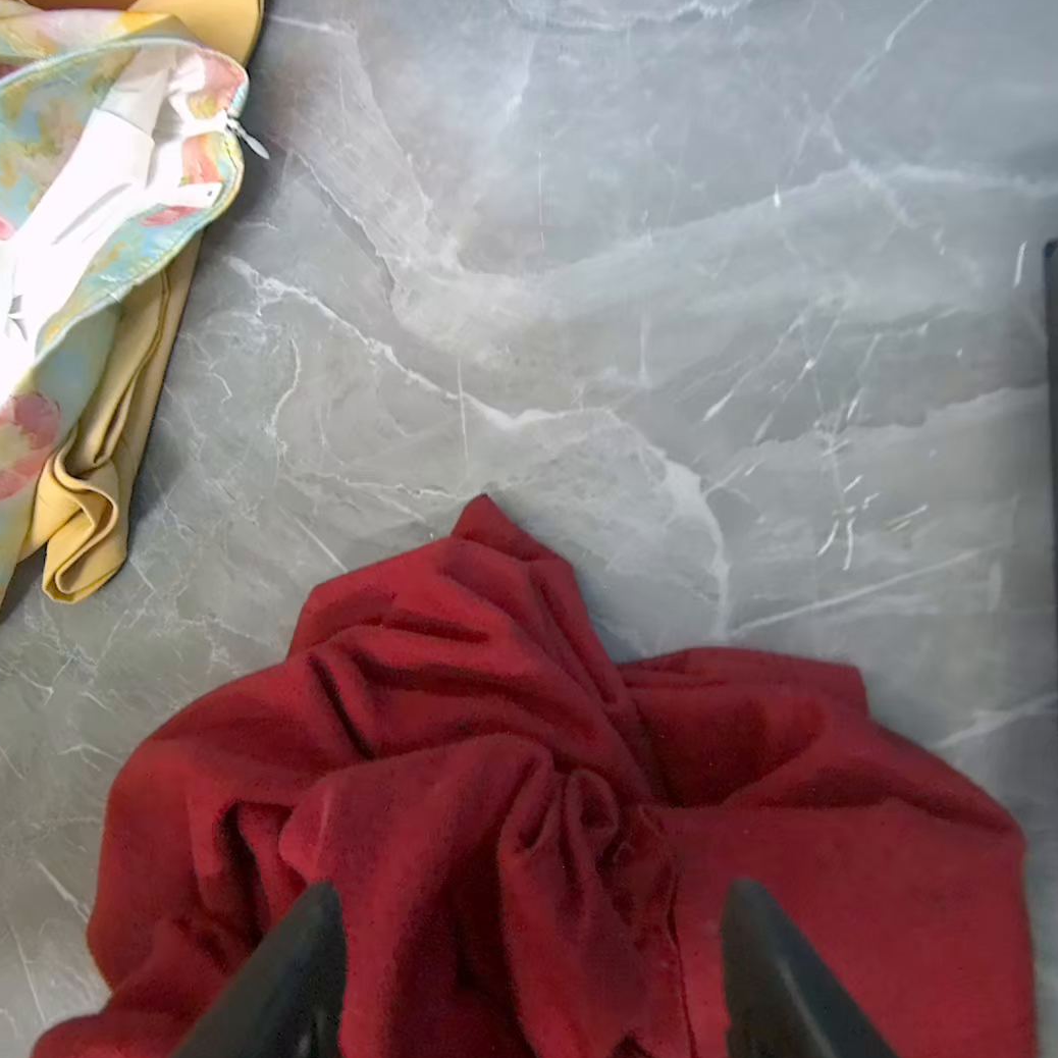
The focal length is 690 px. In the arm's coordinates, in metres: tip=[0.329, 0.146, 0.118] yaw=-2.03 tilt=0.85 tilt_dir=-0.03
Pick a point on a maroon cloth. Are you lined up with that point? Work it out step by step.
Maroon cloth: pixel (530, 799)
Spot straight below the gripper: (634, 858)
Offset right in the image ≈ -0.018 m
Offset up in the image ≈ 0.011 m
Image right, in the arm's axes = (cos(yaw), sin(yaw)) = (cos(-2.03), sin(-2.03)) = (-0.443, -0.896)
Image up, in the arm's axes = (-sin(yaw), cos(yaw)) = (0.896, -0.443)
Move = offset right · image right + offset up · image up = -0.018 · (-0.443, -0.896) + 0.011 · (0.896, -0.443) = (0.018, 0.011) m
New position = tip + move = (0.329, 0.146) + (0.018, 0.011) = (0.347, 0.157) m
Length of the move = √(0.018² + 0.011²) = 0.021 m
Lined up (within 0.02 m)? 0.021 ≥ 0.02, so no
